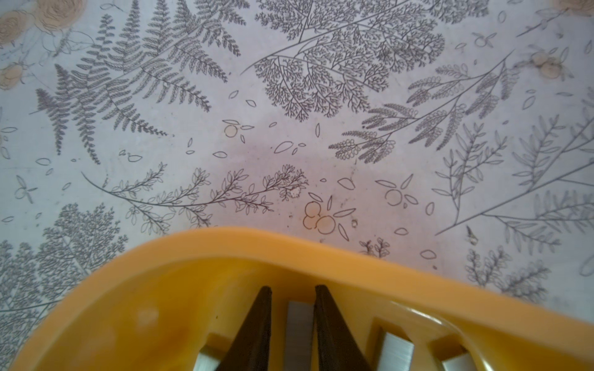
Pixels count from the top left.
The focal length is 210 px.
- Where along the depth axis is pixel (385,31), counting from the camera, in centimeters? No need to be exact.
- Close to 12cm.
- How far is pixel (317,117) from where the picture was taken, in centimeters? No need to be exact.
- I'd say 12cm.
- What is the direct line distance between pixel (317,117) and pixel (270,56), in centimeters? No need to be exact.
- The distance is about 5cm.
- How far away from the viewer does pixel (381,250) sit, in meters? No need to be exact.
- 0.10m, roughly.
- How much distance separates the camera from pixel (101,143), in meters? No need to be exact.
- Somewhere near 0.13m.
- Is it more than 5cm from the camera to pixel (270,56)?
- yes
